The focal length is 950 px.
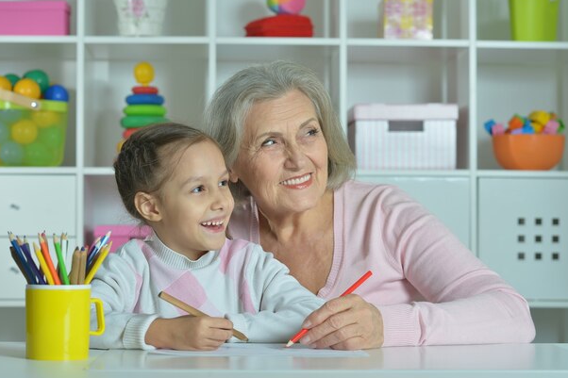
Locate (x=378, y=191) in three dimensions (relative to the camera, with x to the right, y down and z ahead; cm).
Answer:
(20, 1, 200)

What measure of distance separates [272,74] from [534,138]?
1535 millimetres

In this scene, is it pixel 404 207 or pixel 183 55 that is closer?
pixel 404 207

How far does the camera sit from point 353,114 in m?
3.23

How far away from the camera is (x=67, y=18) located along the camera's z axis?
10.7 feet

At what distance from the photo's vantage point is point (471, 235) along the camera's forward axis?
319cm

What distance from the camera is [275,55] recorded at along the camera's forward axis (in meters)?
3.37

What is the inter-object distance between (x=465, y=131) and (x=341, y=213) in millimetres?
1397

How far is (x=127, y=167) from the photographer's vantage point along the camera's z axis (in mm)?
1667

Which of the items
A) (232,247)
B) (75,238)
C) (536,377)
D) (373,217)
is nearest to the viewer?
(536,377)

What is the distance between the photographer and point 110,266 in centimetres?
155

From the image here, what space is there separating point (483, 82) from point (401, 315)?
2334 mm

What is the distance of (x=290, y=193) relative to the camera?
6.26 ft

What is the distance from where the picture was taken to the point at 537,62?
3556 mm

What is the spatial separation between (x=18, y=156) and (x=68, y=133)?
37 cm

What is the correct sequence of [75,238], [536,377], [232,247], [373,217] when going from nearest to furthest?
[536,377], [232,247], [373,217], [75,238]

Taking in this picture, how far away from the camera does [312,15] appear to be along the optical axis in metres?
3.55

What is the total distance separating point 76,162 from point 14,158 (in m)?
0.21

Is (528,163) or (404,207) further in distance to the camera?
(528,163)

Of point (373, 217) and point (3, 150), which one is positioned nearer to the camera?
point (373, 217)

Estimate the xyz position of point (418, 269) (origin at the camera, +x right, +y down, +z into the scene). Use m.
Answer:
(0.26, 0.15, 1.83)

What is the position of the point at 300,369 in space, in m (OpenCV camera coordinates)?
(0.02, 0.20, 1.06)

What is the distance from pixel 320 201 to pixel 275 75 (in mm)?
290
